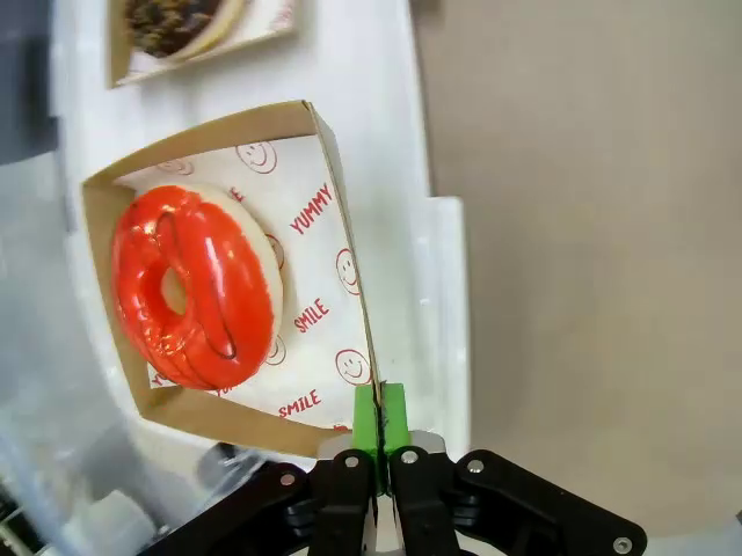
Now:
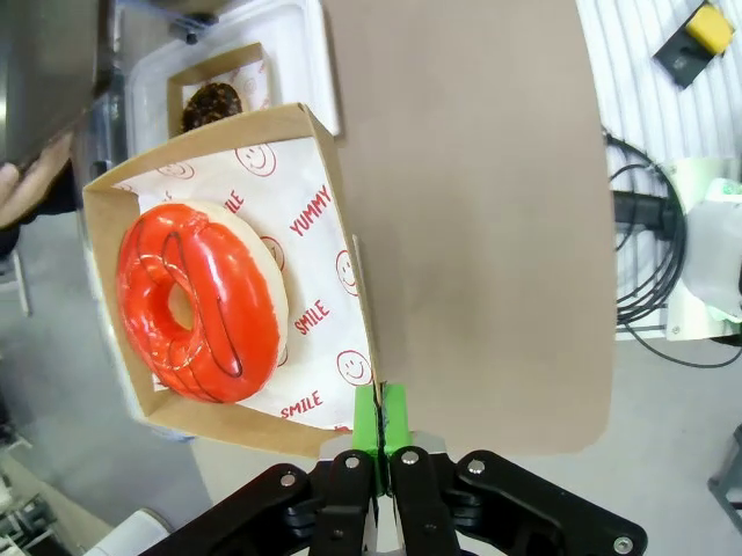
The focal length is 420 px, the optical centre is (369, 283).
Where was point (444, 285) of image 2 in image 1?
[609, 306]
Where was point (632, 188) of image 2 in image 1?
out of view
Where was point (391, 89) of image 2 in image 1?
out of view
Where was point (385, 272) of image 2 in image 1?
[504, 276]
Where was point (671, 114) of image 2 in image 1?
out of view
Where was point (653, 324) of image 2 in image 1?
out of view
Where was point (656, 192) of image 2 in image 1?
out of view
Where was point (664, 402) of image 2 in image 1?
hidden
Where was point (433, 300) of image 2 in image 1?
[584, 332]
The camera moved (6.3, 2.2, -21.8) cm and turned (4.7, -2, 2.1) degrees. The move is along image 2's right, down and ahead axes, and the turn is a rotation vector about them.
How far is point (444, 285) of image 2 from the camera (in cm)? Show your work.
Same point in image 1: (609, 306)
Lens distortion: too large to triangulate
Depth by eye ≈ 41.4 cm
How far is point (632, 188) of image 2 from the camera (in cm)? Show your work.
Same point in image 1: out of view, so can't triangulate
Depth by eye ≈ 44.5 cm
